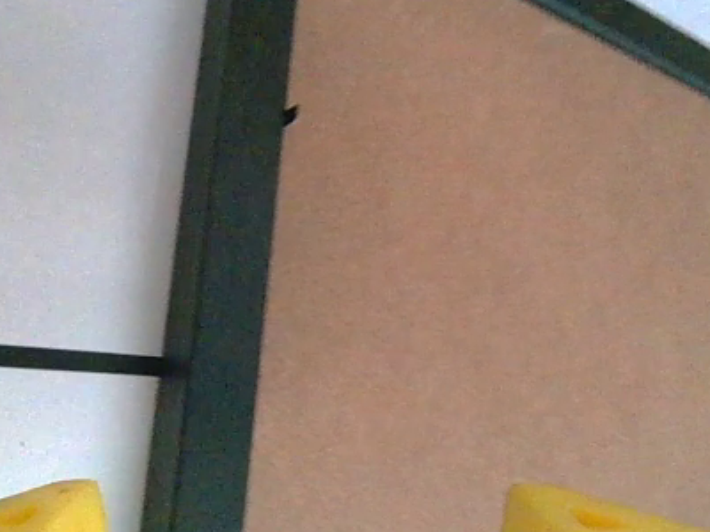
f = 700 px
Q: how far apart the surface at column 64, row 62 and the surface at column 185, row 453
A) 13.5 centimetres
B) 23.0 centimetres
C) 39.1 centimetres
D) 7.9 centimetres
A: D
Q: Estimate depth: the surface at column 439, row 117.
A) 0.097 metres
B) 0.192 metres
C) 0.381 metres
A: B
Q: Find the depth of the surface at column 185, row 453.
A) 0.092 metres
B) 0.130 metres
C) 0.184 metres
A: B
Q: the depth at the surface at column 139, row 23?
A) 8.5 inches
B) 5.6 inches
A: B
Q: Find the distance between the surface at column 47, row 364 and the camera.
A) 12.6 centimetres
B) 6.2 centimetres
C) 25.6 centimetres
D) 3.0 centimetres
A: A
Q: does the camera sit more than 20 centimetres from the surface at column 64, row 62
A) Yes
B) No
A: B
